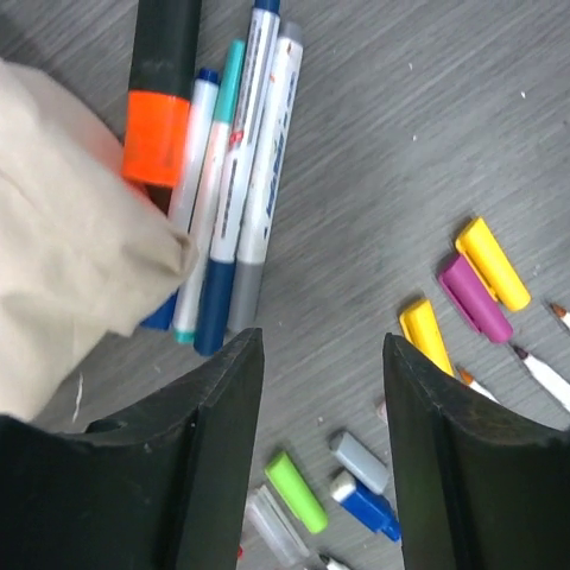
**Tool tip moves 0.0085 m along its heading. Still short of the beige cloth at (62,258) afterwards? Return a boolean.**
True

**Teleop check — nudging the hand 0.02 m forward, would it still be short of the small grey cap at (247,282)? Return a boolean.**
True

**Tell me how far the end effector's fingertips are from the green cap at (286,480). A rough figure will do.**
The green cap at (286,480) is located 0.10 m from the end effector's fingertips.

**Follow the gripper's pointing line: does it get within 0.05 m of the beige cloth? Return a boolean.**
False

**to reach the small grey cap at (247,282) do the jaws go right? Return a boolean.**
False

